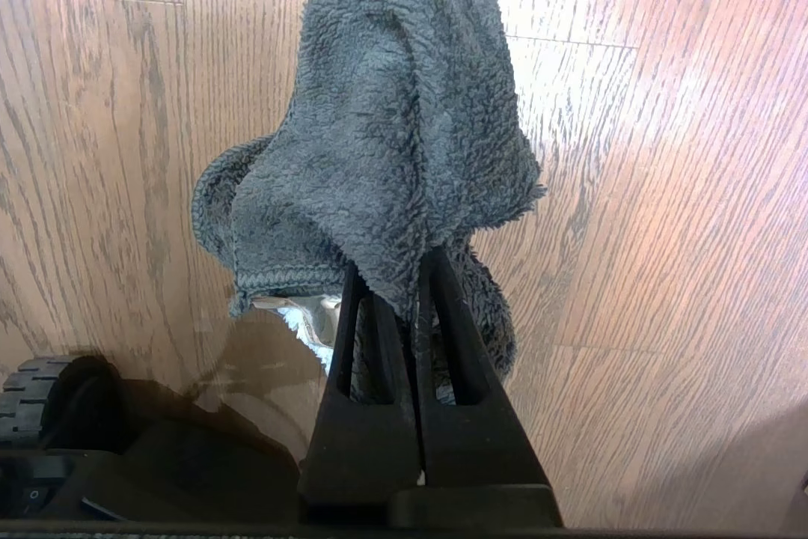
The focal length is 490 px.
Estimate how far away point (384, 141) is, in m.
0.10
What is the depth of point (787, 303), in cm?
48.6
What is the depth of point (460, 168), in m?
0.10
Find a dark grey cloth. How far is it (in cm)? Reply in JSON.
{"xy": [395, 165], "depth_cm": 10.3}
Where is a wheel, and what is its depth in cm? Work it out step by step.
Pixel: (32, 405)
Edges: (17, 372), (65, 421)
Span in pixels = sqrt((65 - 17)**2 + (421 - 372)**2) = 69 px
Real span ~ 6.7 cm
Distance = focal length * real span / span in pixels = 490 * 6.7 / 69 = 47.6 cm
